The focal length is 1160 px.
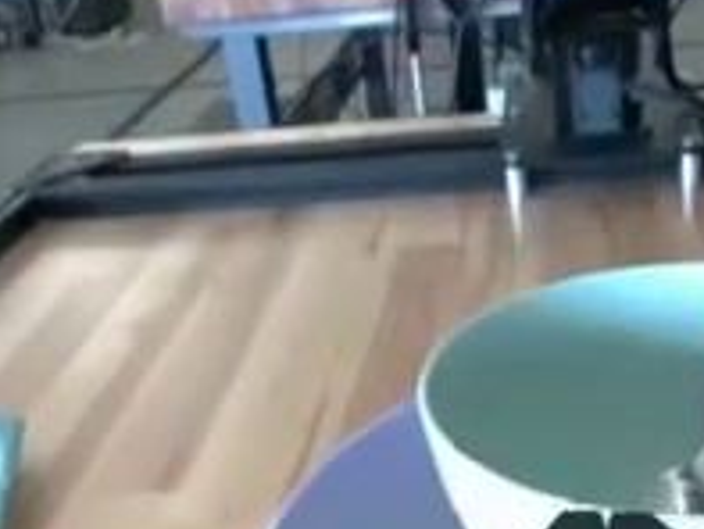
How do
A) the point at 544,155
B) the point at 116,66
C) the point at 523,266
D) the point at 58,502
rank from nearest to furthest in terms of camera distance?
the point at 58,502
the point at 523,266
the point at 544,155
the point at 116,66

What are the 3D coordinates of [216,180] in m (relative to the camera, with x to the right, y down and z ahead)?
(-0.085, -0.053, 0.780)

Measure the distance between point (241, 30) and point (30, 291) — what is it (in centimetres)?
127.3

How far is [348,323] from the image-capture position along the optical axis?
1.879 feet

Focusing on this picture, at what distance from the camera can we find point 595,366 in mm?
345

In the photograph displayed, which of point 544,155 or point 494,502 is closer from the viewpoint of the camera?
point 494,502

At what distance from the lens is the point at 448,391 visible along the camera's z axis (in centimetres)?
31.1

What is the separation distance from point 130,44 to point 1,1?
1.758 ft

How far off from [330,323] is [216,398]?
8.1 cm

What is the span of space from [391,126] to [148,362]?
32.0 cm

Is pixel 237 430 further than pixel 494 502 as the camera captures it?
Yes

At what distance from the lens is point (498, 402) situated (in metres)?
0.325

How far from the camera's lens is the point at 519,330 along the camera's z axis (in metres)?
0.338

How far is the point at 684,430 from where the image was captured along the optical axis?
341 mm

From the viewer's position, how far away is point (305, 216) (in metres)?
0.732

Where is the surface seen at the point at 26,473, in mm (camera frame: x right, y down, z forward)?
(-129, 85, 482)

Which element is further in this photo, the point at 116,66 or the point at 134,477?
the point at 116,66

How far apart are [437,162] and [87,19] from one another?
4.762m

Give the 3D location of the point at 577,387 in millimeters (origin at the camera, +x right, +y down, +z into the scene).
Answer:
(68, 37, 341)

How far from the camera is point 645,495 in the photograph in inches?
12.96

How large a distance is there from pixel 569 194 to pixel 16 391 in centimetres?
33.6

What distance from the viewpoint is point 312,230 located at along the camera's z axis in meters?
0.703

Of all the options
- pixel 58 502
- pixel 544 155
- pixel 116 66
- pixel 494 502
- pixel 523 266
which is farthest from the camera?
pixel 116 66
